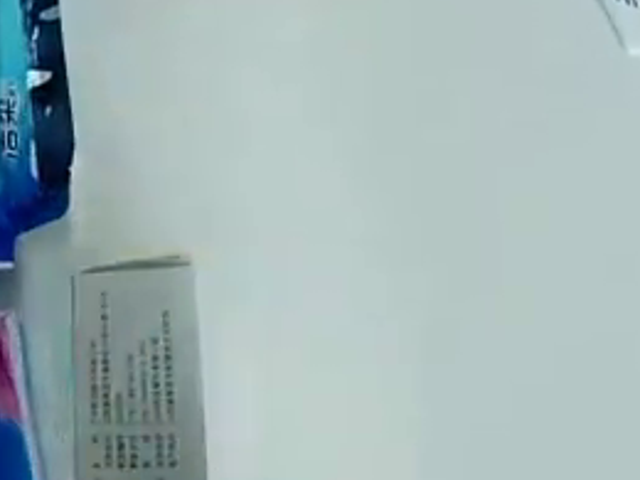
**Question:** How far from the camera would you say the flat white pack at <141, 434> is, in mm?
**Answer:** 95 mm

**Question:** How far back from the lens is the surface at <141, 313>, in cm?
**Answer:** 10.5 cm

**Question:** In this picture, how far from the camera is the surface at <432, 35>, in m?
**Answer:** 0.225 m

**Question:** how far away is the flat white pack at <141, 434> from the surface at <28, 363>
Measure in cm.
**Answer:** 9.1 cm

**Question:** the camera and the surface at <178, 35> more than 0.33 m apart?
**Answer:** Nope

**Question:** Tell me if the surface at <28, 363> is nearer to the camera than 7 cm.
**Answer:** Nope

